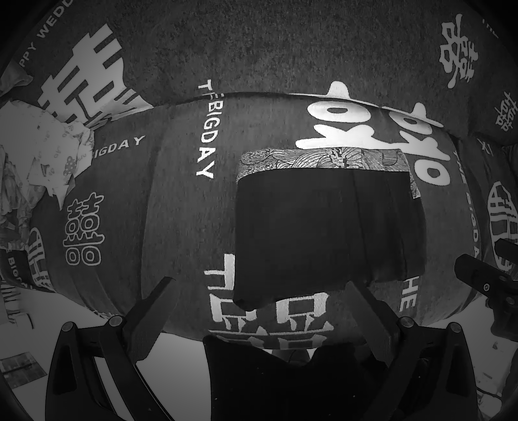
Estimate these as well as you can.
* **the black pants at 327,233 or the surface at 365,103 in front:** the black pants at 327,233
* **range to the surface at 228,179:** 0.316 m
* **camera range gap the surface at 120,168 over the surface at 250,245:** 0.121 m
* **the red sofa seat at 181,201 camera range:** 0.325 m
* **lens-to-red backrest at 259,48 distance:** 0.237 m
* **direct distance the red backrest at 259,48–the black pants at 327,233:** 0.307 m
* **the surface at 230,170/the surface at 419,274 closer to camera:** the surface at 419,274
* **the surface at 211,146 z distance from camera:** 0.337 m
